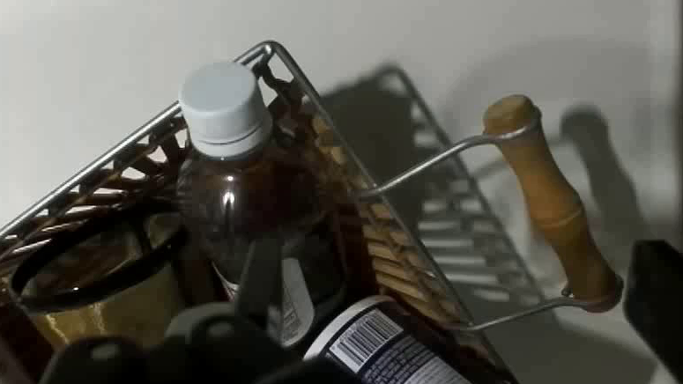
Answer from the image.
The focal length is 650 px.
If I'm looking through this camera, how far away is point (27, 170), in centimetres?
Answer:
Approximately 36.7 cm.
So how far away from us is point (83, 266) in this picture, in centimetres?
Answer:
I'd say 30.3 cm.
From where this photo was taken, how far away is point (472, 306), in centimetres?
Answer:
Roughly 45.8 cm from the viewpoint.
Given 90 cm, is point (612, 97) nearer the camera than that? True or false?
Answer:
True.
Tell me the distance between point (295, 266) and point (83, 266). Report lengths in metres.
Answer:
Just about 0.106 m.
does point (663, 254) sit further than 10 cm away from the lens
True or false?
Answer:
True.
